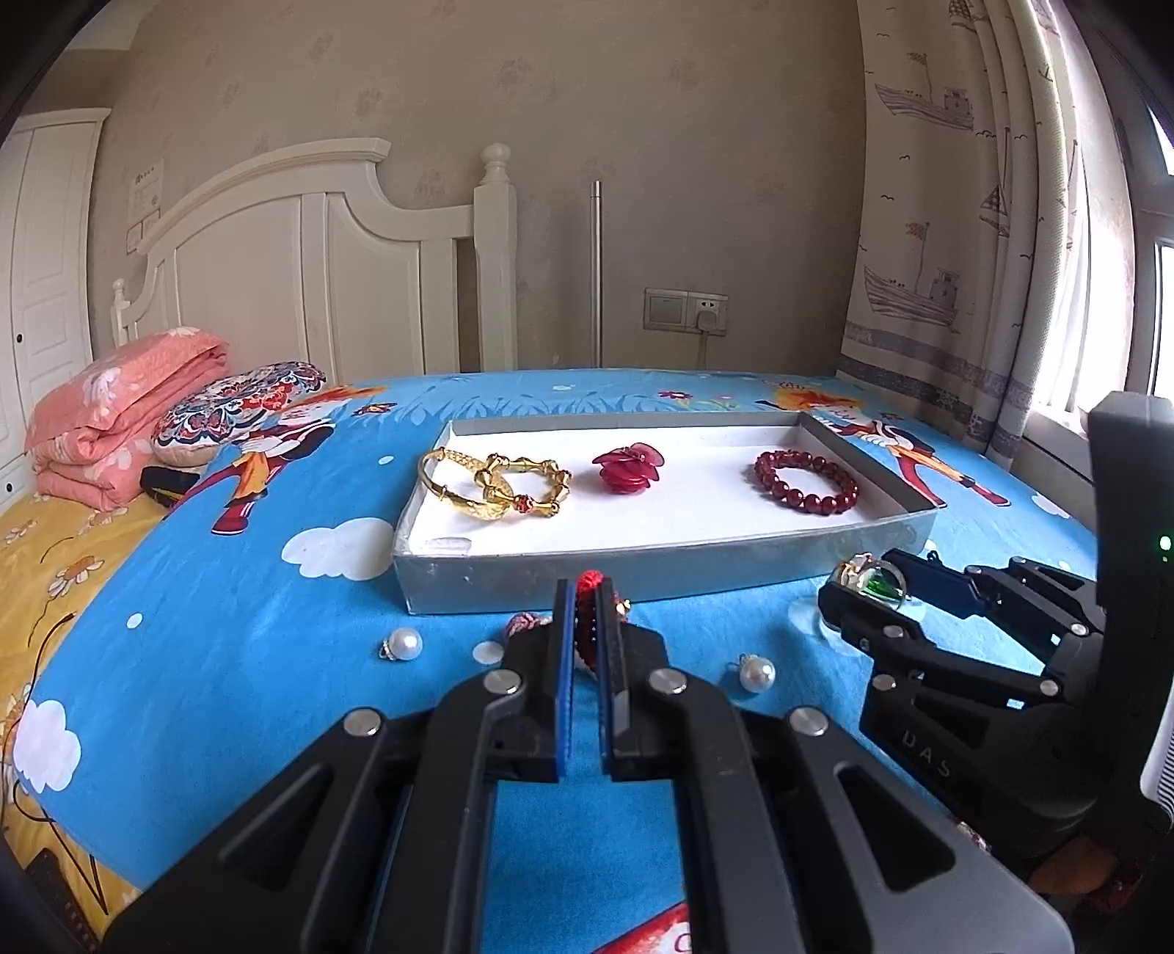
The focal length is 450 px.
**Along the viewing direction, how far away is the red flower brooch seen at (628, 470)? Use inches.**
10.8 inches.

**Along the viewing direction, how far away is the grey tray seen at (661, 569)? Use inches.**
7.4 inches.

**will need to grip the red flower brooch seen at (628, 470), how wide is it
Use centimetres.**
3.2 centimetres.

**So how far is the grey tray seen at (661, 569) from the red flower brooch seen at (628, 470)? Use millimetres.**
97 millimetres.

